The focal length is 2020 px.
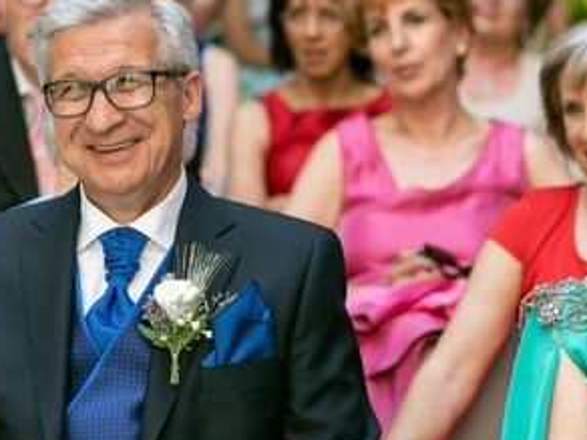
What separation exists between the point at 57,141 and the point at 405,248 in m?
1.62

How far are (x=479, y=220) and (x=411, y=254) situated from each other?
21 cm

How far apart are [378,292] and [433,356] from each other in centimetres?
67

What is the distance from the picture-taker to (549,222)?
4312mm

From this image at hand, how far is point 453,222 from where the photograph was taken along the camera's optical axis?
204 inches

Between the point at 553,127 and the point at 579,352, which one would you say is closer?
the point at 579,352

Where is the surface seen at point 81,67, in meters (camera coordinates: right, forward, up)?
(-0.39, 3.68, 0.28)

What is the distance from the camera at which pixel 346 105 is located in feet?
20.6

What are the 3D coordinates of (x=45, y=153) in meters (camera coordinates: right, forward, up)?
(-0.63, 5.11, 0.17)

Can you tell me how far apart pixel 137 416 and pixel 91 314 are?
8.5 inches

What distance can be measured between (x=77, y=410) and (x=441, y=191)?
1921 millimetres

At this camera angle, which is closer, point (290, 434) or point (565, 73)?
point (290, 434)

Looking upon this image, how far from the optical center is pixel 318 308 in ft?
11.6

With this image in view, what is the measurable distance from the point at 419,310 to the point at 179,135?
1.21m

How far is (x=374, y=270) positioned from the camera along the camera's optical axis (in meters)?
5.17

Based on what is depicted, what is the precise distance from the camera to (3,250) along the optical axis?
363 cm

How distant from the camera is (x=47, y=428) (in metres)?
3.44

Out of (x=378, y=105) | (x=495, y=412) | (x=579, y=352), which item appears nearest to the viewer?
(x=579, y=352)

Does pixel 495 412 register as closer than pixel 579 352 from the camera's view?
No

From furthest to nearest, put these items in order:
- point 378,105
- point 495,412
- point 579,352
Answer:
point 378,105, point 495,412, point 579,352

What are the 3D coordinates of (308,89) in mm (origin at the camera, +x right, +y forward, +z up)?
(47, 6274, 405)

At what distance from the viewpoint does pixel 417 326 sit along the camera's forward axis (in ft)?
15.5

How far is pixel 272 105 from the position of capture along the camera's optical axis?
243 inches
